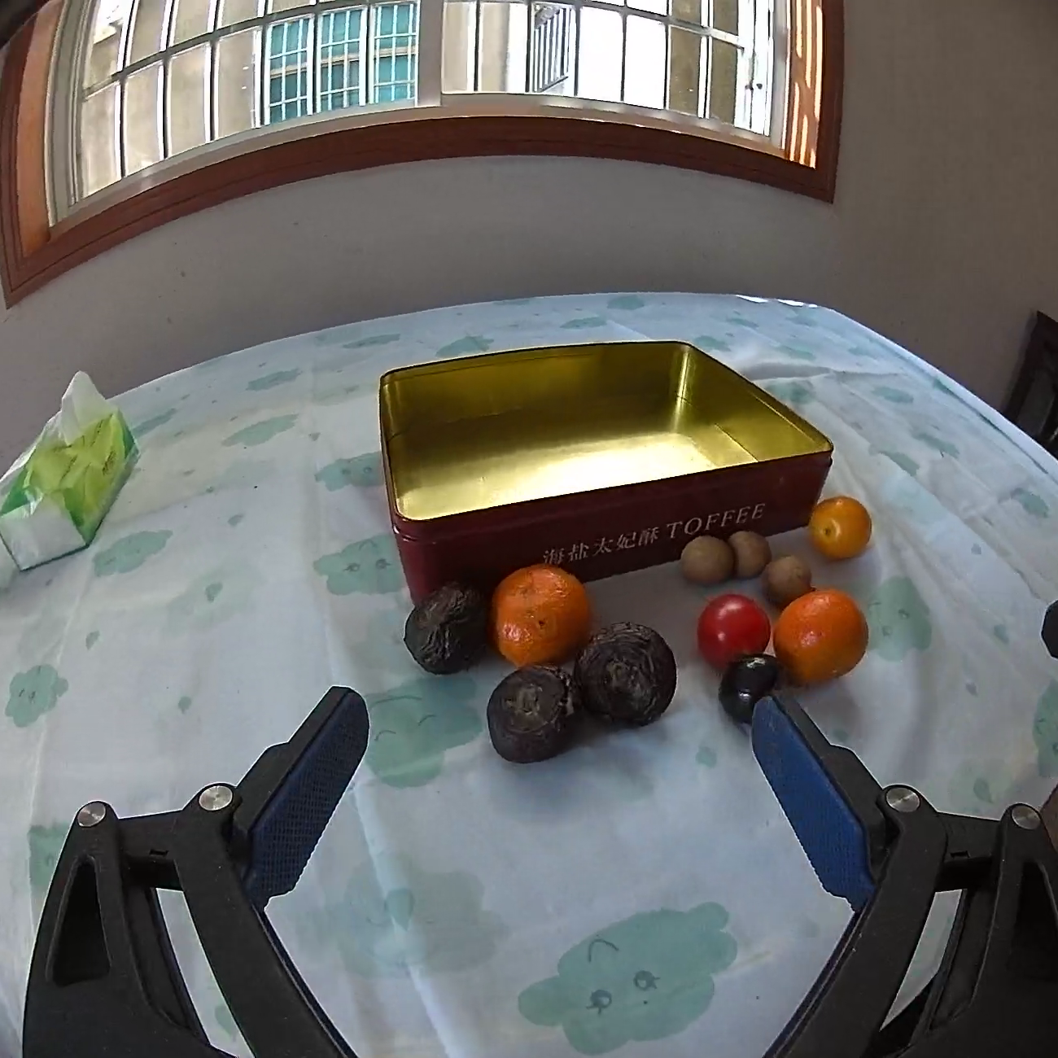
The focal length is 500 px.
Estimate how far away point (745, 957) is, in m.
0.111
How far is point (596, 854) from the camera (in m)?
0.142
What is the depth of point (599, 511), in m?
0.210
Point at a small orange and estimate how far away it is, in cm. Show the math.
Pixel: (540, 604)
Opposite edges: (491, 619), (590, 609)
Size in pixels = √((590 − 491)² + (619 − 609)²) = 100 px
True size ≈ 3.7 cm
Distance from the camera = focal length × true size / size in pixels = 500 × 3.7 / 100 = 18.5 cm
